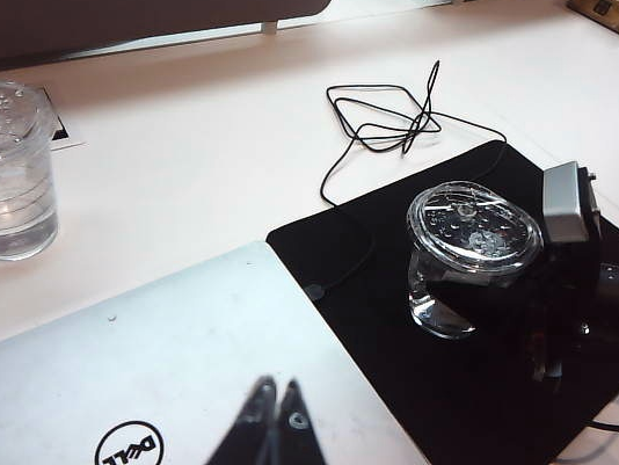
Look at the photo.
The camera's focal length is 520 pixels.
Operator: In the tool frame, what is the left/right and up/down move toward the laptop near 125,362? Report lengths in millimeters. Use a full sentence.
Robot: To line the gripper up with the laptop near 125,362 in its own frame, it should move 137 millimeters left and 208 millimeters down.
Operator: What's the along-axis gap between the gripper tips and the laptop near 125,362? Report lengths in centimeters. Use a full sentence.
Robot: The approach-axis offset between the TCP and the laptop near 125,362 is 20.0 centimeters.
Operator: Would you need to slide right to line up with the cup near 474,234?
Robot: yes
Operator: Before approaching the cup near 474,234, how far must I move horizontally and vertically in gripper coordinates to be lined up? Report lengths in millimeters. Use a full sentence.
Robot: To line the gripper up with the cup near 474,234 in its own frame, it should move 112 millimeters right and 137 millimeters down.
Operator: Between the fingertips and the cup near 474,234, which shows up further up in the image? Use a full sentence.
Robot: The cup near 474,234 is further up in the image.
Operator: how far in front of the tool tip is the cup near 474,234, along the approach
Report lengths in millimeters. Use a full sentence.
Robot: The forward distance from the fingertips along the gripper's pointing direction to the cup near 474,234 is 257 millimeters.
